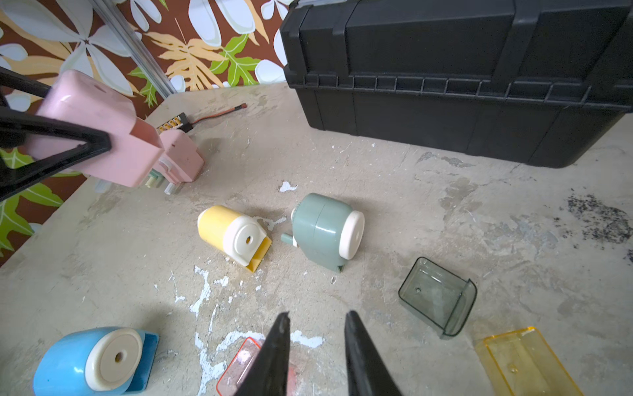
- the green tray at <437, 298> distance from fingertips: 19.9 cm
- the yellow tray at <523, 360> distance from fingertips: 22.6 cm
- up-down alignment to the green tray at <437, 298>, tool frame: down by 10.8 cm
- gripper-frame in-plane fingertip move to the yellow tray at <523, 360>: right by 18.3 cm and down by 12.0 cm
